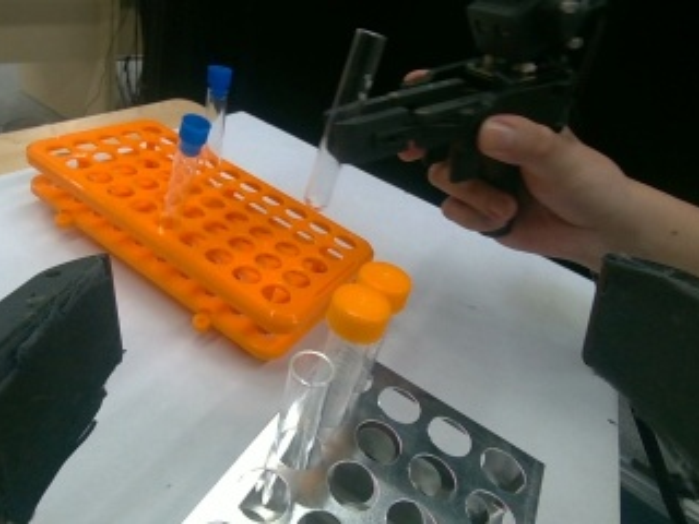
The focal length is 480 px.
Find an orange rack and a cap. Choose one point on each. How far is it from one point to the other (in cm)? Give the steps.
Orange rack: pixel (247, 256), depth ≈ 30.3 cm
Cap: pixel (361, 308), depth ≈ 16.0 cm
Difference across the image ≈ 5.8 cm
Depth difference = 30.3 - 16.0 = 14.3 cm
Total distance = √(difference across the image² + depth difference²) = √(5.8² + 14.3²) = 15.4 cm
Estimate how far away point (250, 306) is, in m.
0.272
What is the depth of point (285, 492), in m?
0.160
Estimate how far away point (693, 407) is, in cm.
7.2
